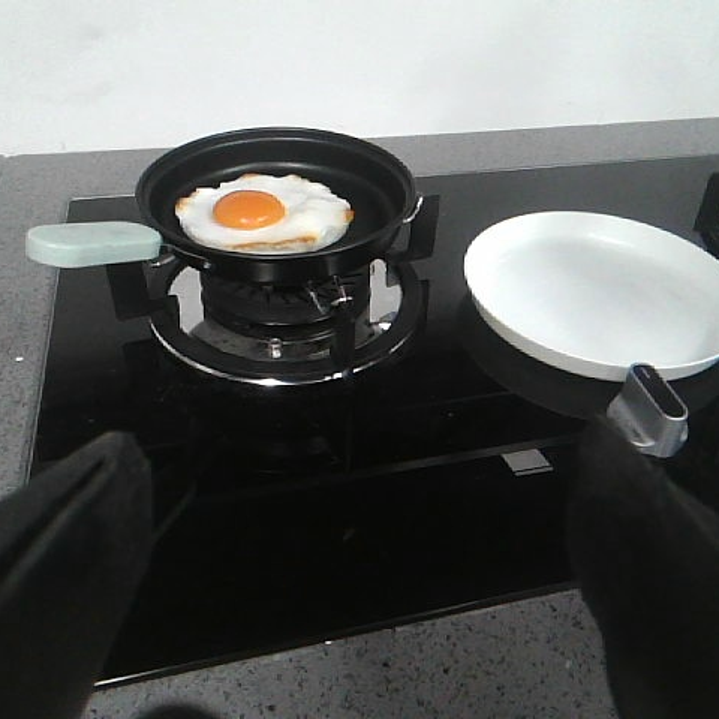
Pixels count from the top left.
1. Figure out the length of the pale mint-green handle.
6.1 cm.
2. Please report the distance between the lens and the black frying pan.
48.3 cm.
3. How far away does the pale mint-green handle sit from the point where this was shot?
33.0 cm.
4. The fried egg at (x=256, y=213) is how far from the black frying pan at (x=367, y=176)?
8.7 cm.
